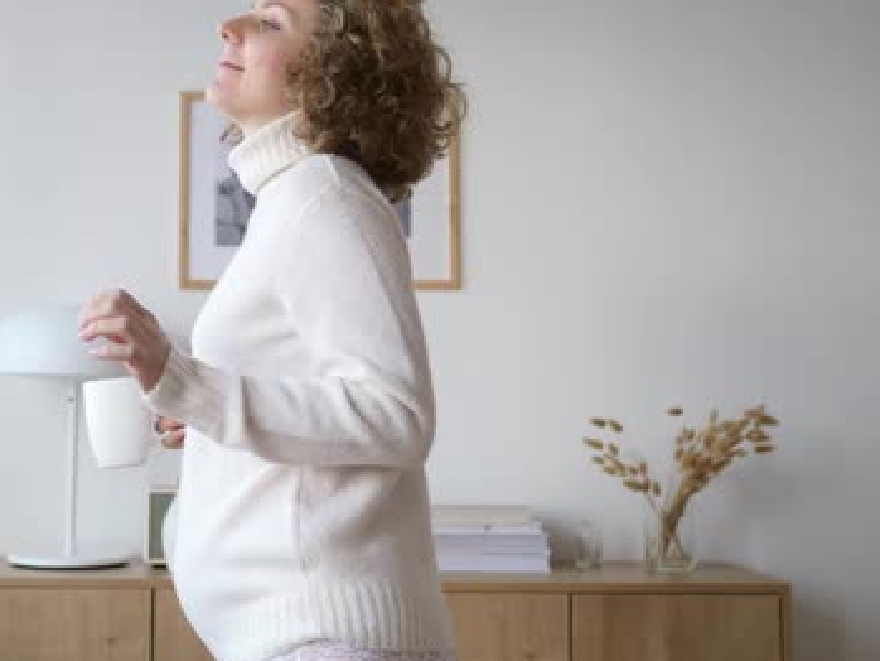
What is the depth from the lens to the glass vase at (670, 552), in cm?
294.5
